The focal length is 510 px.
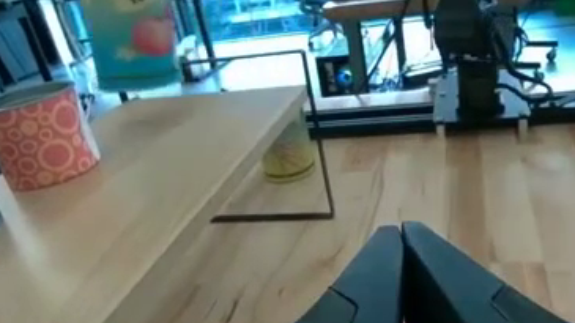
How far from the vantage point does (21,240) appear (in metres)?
0.30

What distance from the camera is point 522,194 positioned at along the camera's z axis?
0.50 meters

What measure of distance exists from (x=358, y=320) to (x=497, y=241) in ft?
1.38

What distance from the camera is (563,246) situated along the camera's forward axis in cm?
41.5

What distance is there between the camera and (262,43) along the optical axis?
149.68 inches

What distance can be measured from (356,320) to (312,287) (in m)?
0.39

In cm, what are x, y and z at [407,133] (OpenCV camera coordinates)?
(16.7, -3.9, 69.7)

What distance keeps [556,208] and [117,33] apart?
0.42 meters

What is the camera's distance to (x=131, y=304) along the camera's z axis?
233mm

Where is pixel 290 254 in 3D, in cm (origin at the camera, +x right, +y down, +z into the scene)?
(0.4, 8.9, 49.3)

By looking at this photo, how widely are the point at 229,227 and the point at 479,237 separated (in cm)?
26.2

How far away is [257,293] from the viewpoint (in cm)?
44.9

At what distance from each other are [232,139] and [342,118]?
403 millimetres

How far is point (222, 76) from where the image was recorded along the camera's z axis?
12.254 ft

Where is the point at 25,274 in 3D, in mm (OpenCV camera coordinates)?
(-126, 55, 265)

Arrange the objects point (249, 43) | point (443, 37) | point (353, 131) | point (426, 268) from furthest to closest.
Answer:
point (249, 43)
point (353, 131)
point (443, 37)
point (426, 268)

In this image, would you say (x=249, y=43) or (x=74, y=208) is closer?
(x=74, y=208)

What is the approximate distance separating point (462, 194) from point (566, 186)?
4.19 inches

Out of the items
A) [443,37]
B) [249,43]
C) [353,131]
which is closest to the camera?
[443,37]

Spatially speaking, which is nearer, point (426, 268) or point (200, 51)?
point (426, 268)

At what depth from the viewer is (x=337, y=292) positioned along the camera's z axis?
0.07 metres

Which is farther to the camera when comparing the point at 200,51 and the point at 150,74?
the point at 200,51

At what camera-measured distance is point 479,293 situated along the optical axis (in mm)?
70
